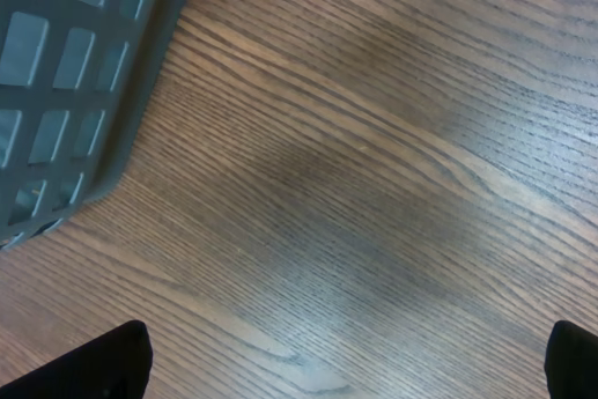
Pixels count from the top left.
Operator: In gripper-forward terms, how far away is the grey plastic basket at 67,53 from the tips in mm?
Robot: around 103 millimetres
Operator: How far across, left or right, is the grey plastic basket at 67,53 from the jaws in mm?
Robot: left: 119 millimetres
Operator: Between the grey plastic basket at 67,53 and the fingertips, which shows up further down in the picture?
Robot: the fingertips
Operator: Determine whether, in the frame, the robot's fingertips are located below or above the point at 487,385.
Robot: above
